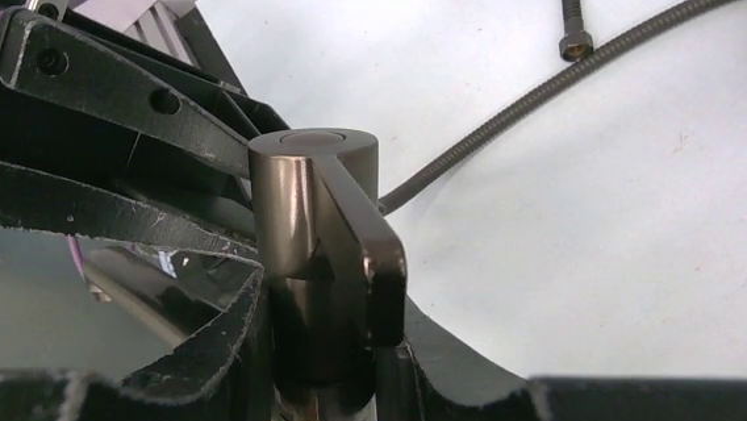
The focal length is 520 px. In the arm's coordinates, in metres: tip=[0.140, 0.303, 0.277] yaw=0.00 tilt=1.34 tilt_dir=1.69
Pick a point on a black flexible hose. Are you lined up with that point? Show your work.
Black flexible hose: at (553, 87)
Where the gripper would land if lowered vertically: (327, 281)
Error right in the picture ≈ 0.075 m
Error up in the picture ≈ 0.216 m
Picture right, in the arm's axes = (cos(yaw), sin(yaw)) = (cos(0.00), sin(0.00)) = (1.000, 0.000)
Picture up, in the arm's axes = (-sin(yaw), cos(yaw)) = (0.000, 1.000)
Move = error right × picture right + error up × picture up = 0.075 × (1.000, 0.000) + 0.216 × (0.000, 1.000) = (0.075, 0.216) m
Target = tip + move = (0.140, 0.303) + (0.075, 0.216) = (0.215, 0.519) m
Distance to move = √(0.075² + 0.216²) = 0.229 m
Lined up (within 0.02 m)? 0.229 ≥ 0.02, so no
